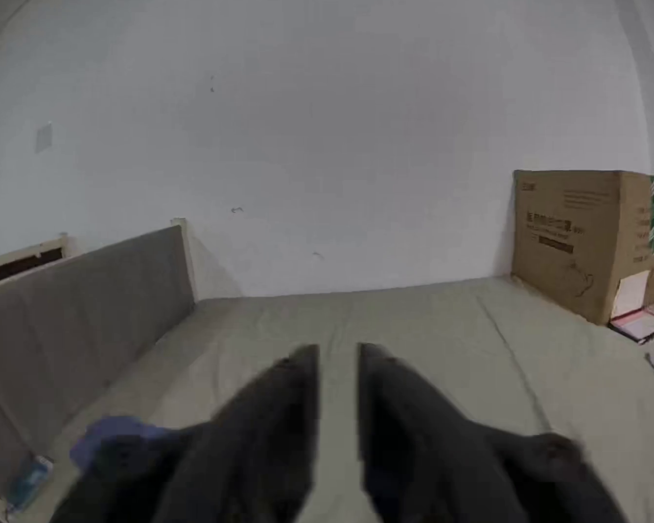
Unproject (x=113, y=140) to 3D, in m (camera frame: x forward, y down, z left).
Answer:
(1.030, -0.568, 1.071)

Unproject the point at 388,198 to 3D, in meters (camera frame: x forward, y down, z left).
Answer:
(1.086, -0.253, -0.250)

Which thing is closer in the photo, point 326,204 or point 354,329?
point 354,329

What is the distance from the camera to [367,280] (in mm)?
1179

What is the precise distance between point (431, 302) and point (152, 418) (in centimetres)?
94.1

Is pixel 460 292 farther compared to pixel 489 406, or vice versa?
pixel 460 292

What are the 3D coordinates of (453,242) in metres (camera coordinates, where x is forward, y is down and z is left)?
(1.130, -0.073, -0.550)

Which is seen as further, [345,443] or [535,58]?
[535,58]

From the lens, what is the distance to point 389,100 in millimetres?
974

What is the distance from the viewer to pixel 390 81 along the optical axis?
0.951 m

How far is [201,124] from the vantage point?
1.017 metres

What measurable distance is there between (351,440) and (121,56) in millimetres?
1821

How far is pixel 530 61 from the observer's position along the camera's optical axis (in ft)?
2.794

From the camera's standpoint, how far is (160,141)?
40.81 inches

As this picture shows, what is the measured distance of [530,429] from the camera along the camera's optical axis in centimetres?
37.2

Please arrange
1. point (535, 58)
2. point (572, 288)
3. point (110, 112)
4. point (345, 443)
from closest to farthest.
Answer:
point (345, 443) < point (572, 288) < point (535, 58) < point (110, 112)

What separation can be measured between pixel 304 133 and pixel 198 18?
81.7 cm

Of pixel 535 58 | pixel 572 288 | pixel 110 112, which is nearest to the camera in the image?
pixel 572 288

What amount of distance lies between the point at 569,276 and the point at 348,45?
4.119 feet

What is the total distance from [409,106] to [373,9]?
49.2 centimetres

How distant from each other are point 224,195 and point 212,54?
0.654 meters

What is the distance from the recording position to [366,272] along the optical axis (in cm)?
117.0

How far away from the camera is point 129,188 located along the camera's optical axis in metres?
1.094
